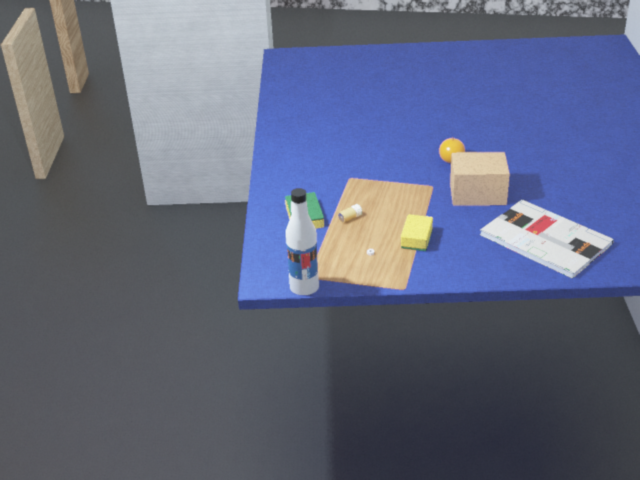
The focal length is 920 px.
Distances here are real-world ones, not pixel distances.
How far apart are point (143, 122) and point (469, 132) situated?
4.478 ft

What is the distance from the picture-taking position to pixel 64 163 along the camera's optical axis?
3.78 m

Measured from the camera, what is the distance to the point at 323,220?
6.747 feet

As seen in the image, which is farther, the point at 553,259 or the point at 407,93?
the point at 407,93

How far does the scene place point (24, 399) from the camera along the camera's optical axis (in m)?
2.69

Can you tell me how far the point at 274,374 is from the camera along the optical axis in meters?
2.73

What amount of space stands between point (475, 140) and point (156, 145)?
1.40 metres

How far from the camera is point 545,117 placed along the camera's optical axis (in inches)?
96.00

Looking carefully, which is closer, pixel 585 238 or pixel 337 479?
pixel 585 238

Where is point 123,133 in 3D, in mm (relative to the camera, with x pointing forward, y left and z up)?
(3965, 847, 459)

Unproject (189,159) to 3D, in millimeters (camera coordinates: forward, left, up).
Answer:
(3379, 479, 296)

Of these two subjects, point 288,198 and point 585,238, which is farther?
point 288,198

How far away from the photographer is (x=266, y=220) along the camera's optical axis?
2101 mm

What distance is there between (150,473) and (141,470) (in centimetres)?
2.8

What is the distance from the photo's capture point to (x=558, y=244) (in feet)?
6.44

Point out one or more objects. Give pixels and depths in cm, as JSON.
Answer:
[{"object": "battery", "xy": [350, 213], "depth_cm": 207.0}, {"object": "sponge", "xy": [416, 233], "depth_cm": 197.7}]

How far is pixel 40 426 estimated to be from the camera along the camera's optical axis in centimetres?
260.2

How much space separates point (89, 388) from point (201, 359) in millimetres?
339
